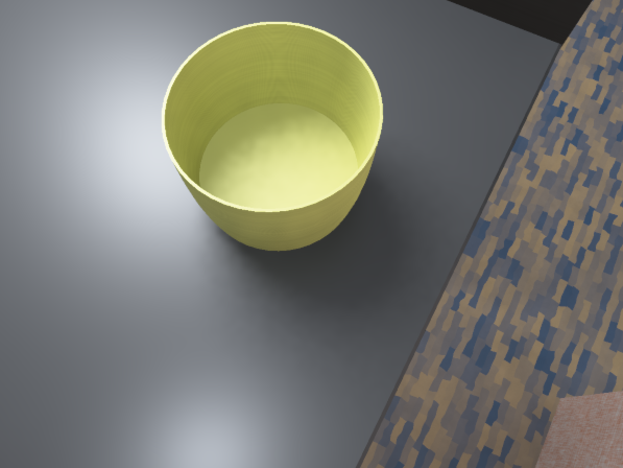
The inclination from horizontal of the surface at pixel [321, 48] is 89 deg.
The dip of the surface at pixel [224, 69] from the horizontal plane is 88 deg.
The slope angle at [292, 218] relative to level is 89 deg.
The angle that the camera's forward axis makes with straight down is 19 deg.
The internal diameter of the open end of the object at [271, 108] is 3.8 inches.
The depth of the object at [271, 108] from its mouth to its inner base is 2.5 inches.
